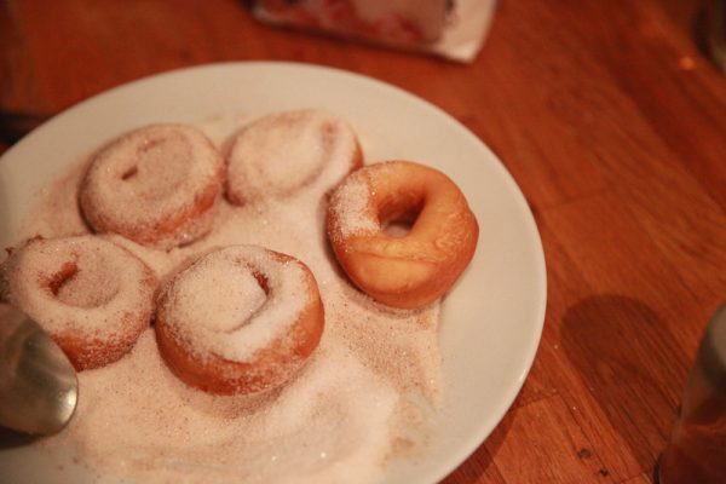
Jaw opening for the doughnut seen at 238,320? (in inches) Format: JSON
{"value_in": 3.0}
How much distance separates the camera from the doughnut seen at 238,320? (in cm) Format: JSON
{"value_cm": 47.9}
